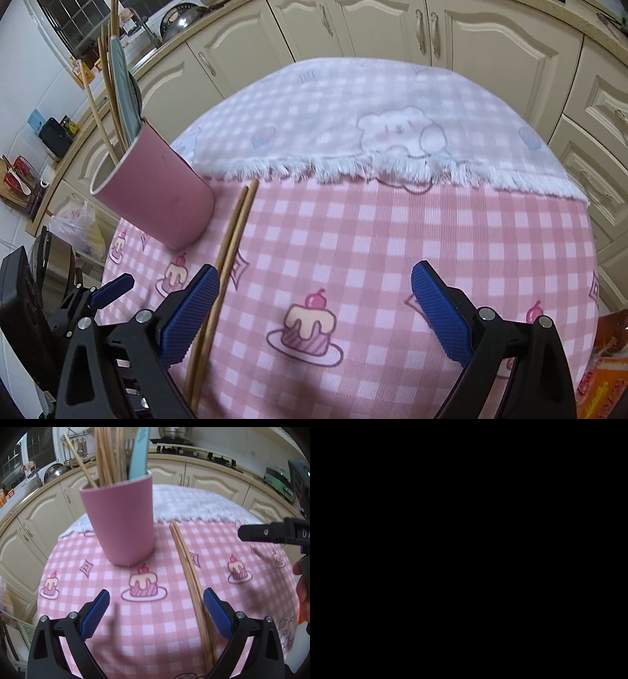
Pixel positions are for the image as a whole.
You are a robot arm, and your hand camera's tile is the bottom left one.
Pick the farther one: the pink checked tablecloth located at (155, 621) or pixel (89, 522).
pixel (89, 522)
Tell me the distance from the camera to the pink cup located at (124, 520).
about 0.107 metres
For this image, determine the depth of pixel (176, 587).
about 0.144 metres
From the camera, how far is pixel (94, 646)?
about 0.095 metres
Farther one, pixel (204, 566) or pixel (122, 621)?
pixel (204, 566)
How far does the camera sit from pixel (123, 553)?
about 0.143 metres
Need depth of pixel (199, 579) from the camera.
about 0.150 metres
